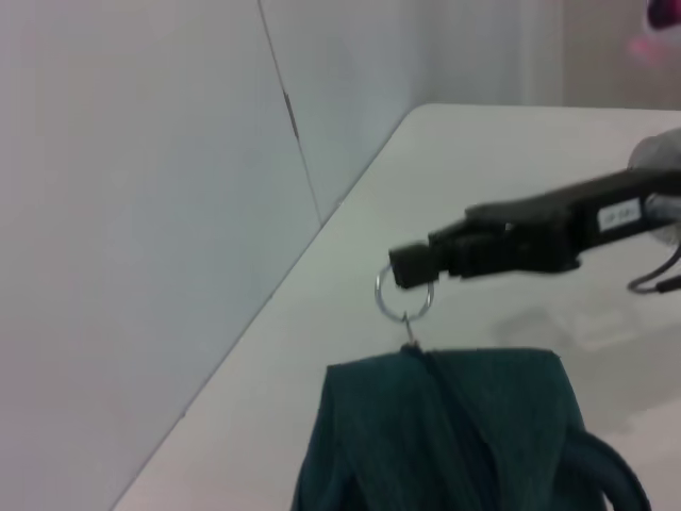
Checking: how far is the spot at 638,249 from my camera right now in cm? No need to be exact. Just the number. Answer: 56
If you measured from the camera, would the spot at 108,231 or the spot at 134,495 be closer? Answer: spot at 108,231
Say how far the spot at 615,442 is from the spot at 476,155. (Unit: cm) No need to be exact. Just the number. Answer: 37
does the spot at 192,312 sit closer to the lens than the spot at 476,155 does
Write 1 for yes and 0 for no. Answer: 1
How far is the spot at 192,312 away from the spot at 134,495 in cm? No need to be exact. Just the number. Answer: 14
Work out how far the spot at 346,290 is from the camera's viewpoint. (Unit: cm) No need to be exact. Just the number. Answer: 60
